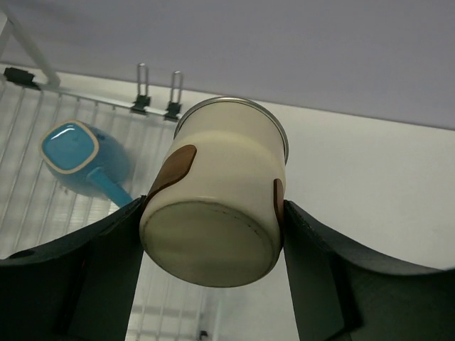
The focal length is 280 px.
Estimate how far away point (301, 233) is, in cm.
10.9
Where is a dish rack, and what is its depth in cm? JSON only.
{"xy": [173, 309], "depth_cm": 40.0}
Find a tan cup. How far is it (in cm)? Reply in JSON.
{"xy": [212, 217], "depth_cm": 10.9}
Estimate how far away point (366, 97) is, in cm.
44.4
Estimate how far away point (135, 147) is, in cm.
42.9
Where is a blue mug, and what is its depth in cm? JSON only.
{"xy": [87, 160], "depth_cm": 26.8}
